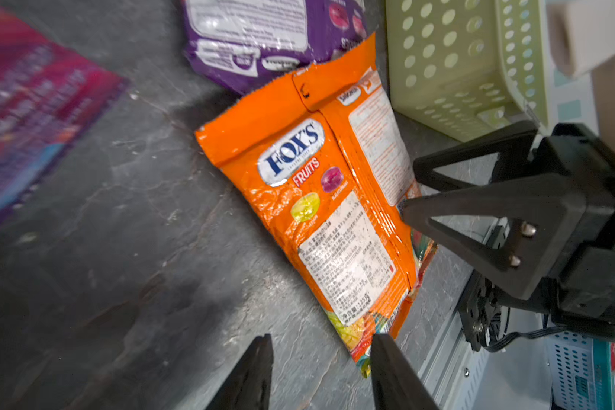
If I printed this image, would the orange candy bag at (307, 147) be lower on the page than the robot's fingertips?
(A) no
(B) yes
(A)
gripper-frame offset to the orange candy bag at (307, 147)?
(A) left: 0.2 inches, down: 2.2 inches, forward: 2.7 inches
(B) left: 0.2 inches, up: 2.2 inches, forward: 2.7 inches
(B)
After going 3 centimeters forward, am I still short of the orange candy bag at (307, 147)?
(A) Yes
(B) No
(A)
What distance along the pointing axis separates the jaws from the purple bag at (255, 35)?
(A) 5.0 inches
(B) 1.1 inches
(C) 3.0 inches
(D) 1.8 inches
(C)
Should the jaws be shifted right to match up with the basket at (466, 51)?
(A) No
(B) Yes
(B)
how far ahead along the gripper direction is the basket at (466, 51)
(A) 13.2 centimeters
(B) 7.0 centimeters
(A)
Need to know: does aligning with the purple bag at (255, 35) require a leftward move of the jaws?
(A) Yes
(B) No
(A)
